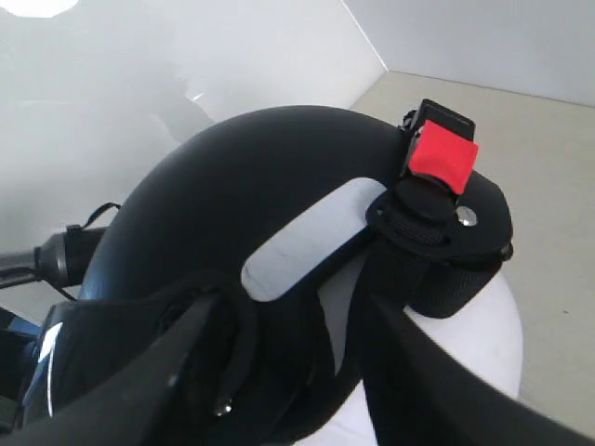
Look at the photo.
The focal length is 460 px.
> So how far away from us is the spot at column 33, row 308 in this picture?
roughly 29.4in
> What distance separates the spot at column 558, row 218 from the camera?
roughly 20.3in
> What's the distance from my viewpoint to the spot at column 441, row 64?
roughly 30.2in
> which one is more distant the spot at column 409, row 86 or the spot at column 510, row 88
the spot at column 409, row 86
> Please tell me the depth of the spot at column 224, row 53 as seen from the camera.
roughly 30.0in
